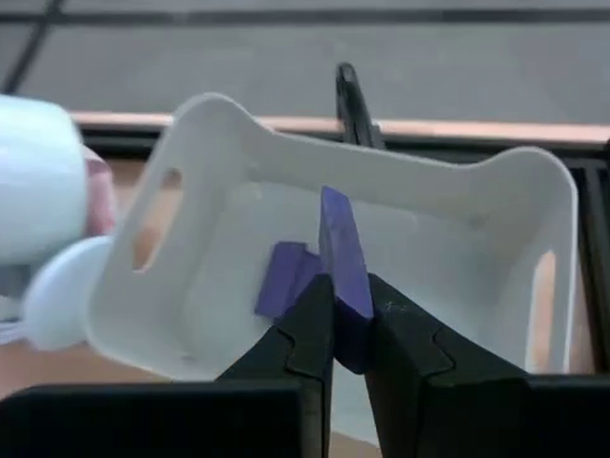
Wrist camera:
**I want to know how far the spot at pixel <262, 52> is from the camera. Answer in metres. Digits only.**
1.451

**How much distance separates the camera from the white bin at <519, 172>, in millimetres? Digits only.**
197

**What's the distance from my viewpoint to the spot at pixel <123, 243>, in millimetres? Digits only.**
197

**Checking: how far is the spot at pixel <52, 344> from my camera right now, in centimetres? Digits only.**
22.6

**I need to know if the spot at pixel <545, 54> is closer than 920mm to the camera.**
no

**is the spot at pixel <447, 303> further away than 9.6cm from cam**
yes

